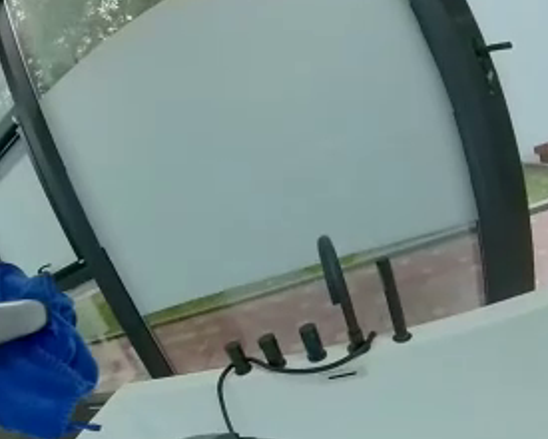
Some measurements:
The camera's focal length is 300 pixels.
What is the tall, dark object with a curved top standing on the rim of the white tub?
It is a tap spout.
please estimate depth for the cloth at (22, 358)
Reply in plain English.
Somewhere near 16.0 centimeters.
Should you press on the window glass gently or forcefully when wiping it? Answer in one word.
Gently
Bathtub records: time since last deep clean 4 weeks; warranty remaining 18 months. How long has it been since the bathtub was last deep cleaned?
The bathtub was last deep cleaned 4 weeks ago.
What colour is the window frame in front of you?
The window frame is dark grey, almost black.
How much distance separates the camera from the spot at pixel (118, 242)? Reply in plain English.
124.7 centimeters or so.
